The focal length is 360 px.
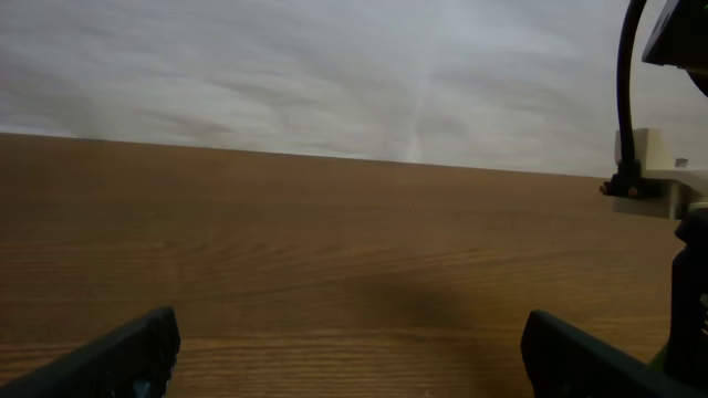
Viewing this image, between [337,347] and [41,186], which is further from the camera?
[41,186]

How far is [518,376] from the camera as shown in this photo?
302 millimetres

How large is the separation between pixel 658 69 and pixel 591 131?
0.147 m

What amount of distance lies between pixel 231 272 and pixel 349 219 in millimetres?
175

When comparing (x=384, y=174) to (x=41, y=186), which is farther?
(x=384, y=174)

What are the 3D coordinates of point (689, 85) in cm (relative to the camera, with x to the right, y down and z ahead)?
(66.5, -22.1, 68.8)

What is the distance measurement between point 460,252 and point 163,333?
407 mm

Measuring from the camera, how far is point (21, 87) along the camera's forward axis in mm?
512

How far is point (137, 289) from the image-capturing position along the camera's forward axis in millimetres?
320

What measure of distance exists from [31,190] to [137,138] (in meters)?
0.181

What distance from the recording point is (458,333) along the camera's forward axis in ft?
1.092

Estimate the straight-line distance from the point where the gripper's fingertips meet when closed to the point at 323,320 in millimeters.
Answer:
239

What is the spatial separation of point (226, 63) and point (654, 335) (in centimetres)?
63.8

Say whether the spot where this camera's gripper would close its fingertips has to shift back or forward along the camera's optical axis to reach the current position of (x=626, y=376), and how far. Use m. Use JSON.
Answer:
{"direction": "back", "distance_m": 0.034}

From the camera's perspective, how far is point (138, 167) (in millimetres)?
513

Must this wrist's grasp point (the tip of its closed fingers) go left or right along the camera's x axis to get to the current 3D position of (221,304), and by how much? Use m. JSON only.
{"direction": "left", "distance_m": 0.112}

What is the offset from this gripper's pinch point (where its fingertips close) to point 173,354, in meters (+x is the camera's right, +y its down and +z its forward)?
(-0.048, 0.007, 0.002)

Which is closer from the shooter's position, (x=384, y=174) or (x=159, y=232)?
(x=159, y=232)

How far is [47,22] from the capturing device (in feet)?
1.576

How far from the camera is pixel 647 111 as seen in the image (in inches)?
27.73

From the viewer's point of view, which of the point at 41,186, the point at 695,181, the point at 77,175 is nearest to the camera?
the point at 695,181

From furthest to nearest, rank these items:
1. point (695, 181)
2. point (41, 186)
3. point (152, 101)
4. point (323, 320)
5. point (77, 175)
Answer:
point (152, 101) > point (77, 175) > point (41, 186) > point (323, 320) > point (695, 181)

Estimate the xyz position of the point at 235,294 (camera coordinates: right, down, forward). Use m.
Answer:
(-0.103, 0.088, 0.332)

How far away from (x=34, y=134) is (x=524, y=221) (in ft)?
2.516

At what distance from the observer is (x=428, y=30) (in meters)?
0.564

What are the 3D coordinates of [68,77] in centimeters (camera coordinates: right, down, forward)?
(-40.5, -17.8, 51.8)

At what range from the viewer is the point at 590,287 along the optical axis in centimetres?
42.6
